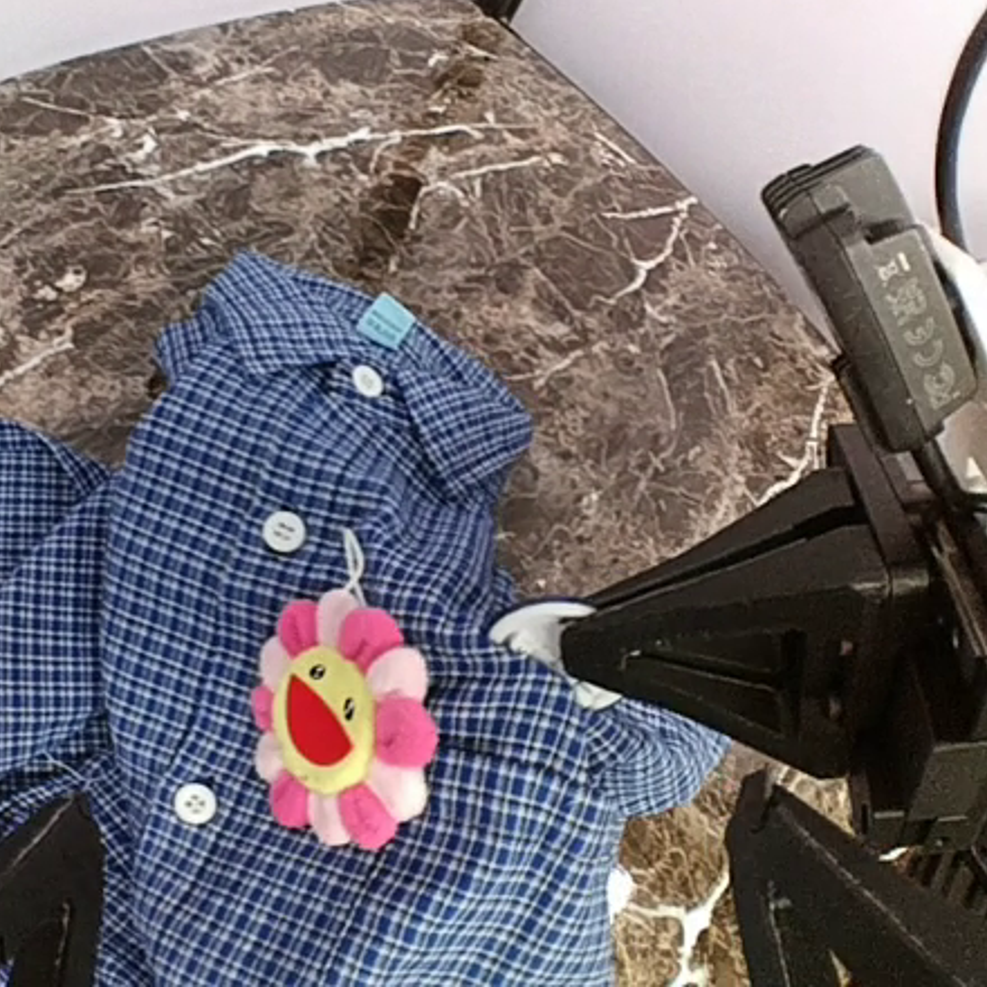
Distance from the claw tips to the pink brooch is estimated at 10.3 centimetres.
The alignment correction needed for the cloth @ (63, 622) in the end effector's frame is 11.3 centimetres to the left and 6.8 centimetres down.
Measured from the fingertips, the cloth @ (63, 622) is 18.9 centimetres away.
